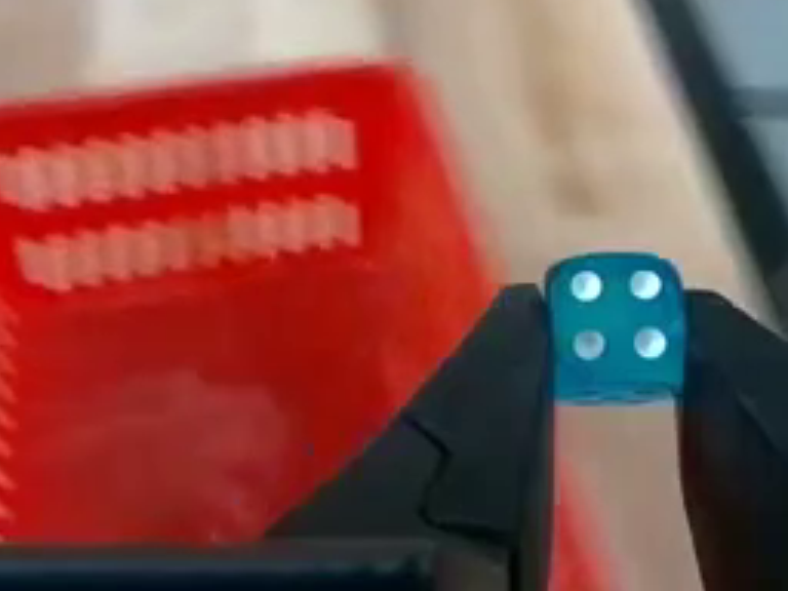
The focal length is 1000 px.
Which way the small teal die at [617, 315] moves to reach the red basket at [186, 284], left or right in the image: left.
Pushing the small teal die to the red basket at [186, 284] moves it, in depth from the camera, farther
